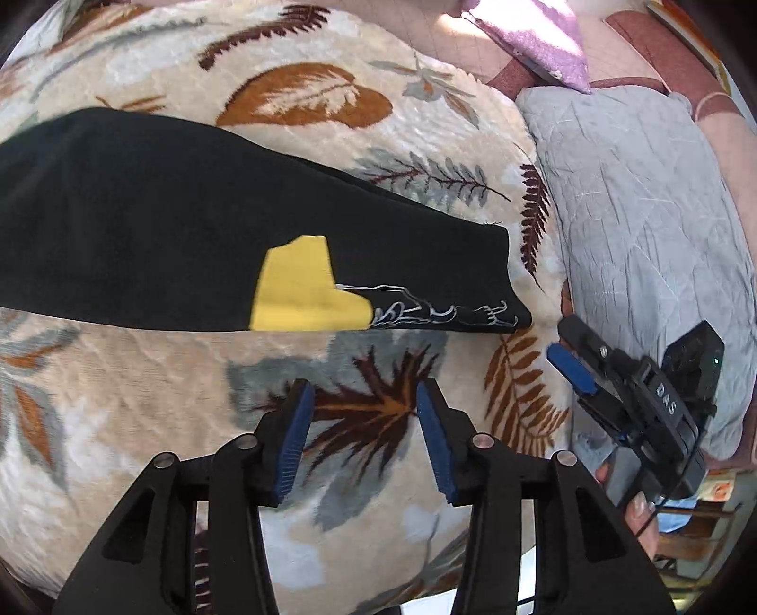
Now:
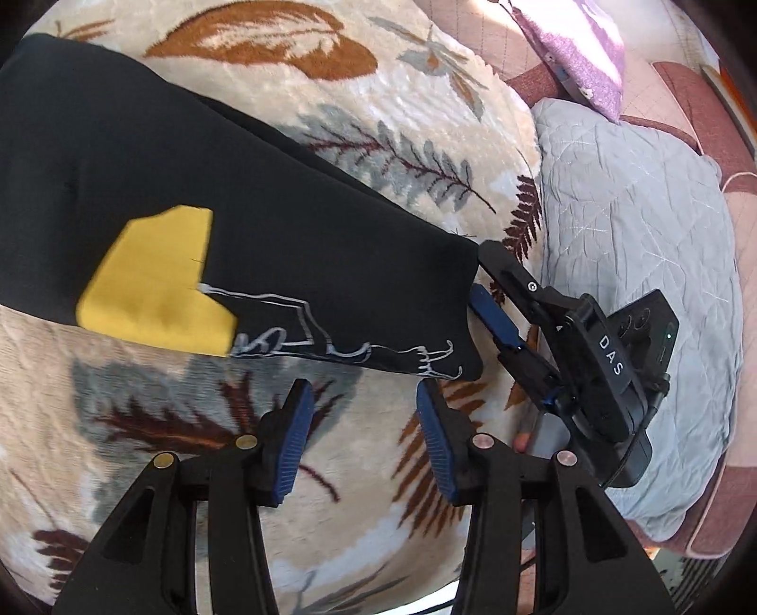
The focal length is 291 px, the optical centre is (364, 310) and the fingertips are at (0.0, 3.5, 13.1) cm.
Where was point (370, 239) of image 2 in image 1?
[432, 240]
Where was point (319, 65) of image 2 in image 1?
[352, 116]
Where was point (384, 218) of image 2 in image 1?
[437, 222]
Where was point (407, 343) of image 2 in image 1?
[476, 303]
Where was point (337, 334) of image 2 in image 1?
[433, 301]
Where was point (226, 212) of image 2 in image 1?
[335, 235]
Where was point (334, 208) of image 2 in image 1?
[404, 223]
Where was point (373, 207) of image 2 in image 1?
[427, 215]
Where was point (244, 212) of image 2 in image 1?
[347, 234]
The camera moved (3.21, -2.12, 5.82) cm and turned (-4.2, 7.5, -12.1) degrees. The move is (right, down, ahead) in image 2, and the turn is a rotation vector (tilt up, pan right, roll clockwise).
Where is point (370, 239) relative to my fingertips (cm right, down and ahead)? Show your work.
Same point in image 1: (432, 240)
Lens distortion: too large to triangulate
Depth by eye ≈ 15.2 cm
Right of the camera = (x - centre x) · depth / focal length = (370 - 364) · 15.2 / 291 = 0.3 cm
Down from the camera = (y - centre y) · depth / focal length = (239 - 310) · 15.2 / 291 = -3.7 cm
Offset = (right, down, depth) - fingertips = (0.3, -3.7, 15.2) - (0.0, 3.5, 13.1) = (0.3, -7.2, 2.1) cm
Between the fingers? no
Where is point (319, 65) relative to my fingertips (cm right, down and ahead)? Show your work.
Same point in image 1: (352, 116)
Lens distortion: too large to triangulate
Depth by eye ≈ 14.6 cm
Right of the camera ≈ -3.1 cm
Down from the camera ≈ -16.8 cm
Offset = (right, down, depth) - fingertips = (-3.1, -16.8, 14.6) - (0.0, 3.5, 13.1) = (-3.1, -20.3, 1.5) cm
Between the fingers? no
